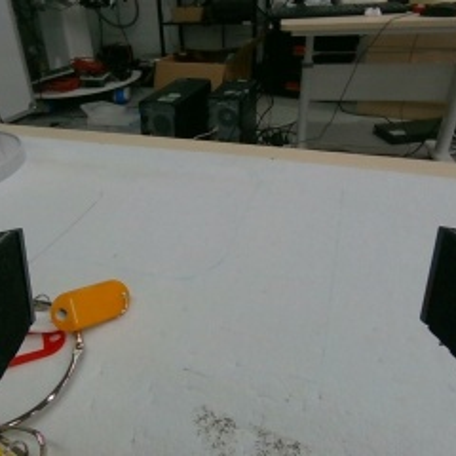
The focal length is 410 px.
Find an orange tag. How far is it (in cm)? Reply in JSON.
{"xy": [92, 304], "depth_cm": 23.2}
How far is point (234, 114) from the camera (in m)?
1.73
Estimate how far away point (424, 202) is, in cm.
32.9
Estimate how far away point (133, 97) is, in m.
2.94
